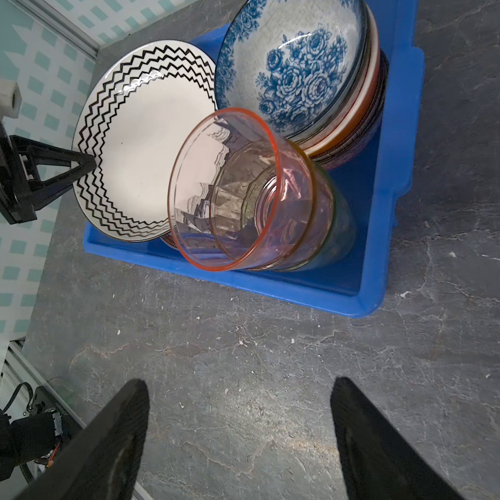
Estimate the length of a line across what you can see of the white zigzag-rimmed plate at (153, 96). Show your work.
Physical size ≈ 20.6 cm
Edge pixels: (102, 231), (175, 41)
Size in pixels = √((175 − 102)² + (231 − 41)²) = 204 px
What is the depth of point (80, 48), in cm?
72.6
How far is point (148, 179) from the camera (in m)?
0.327
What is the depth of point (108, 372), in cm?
44.6
